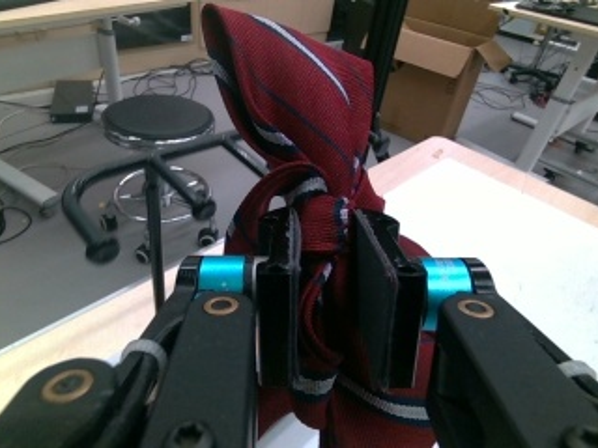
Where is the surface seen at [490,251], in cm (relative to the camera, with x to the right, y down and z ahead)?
(23.4, 3.3, 50.3)

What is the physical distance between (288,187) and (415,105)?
2.196 meters

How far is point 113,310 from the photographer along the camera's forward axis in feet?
1.200

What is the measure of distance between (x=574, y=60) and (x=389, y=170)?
1.679m

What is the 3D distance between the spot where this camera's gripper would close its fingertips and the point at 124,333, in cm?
29.8

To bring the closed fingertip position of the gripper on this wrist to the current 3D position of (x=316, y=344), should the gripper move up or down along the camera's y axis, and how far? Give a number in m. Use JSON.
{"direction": "down", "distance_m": 0.022}

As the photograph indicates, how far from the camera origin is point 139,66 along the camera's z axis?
107.89 inches

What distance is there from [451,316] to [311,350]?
0.131ft

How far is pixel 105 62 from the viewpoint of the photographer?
167.0cm

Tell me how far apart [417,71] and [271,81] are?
215.9 cm

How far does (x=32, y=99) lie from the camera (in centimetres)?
203.5

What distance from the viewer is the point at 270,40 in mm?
111

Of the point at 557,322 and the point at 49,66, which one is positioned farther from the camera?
the point at 49,66

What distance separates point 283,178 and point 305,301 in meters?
0.040

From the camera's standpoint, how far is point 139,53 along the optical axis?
2692 millimetres

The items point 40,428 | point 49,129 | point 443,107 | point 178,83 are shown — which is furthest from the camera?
point 178,83

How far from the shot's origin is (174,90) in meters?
2.494

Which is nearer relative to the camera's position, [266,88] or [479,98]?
[266,88]

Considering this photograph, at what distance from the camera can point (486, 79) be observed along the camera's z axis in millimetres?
3450

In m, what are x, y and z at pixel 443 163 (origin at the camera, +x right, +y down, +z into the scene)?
(0.239, -0.101, 0.678)

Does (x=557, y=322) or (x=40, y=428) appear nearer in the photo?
(x=40, y=428)

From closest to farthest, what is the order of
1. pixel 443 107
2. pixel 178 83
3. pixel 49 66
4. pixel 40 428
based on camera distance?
pixel 40 428 → pixel 49 66 → pixel 443 107 → pixel 178 83

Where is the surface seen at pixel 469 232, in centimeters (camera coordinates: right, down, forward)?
(22.0, 1.1, 52.8)

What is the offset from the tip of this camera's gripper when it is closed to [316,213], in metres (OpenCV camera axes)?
(-0.002, -0.009, 0.000)

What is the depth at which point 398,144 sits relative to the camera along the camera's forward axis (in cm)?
219.0

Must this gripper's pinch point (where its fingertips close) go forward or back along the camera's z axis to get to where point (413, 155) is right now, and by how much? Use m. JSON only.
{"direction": "forward", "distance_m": 0.589}
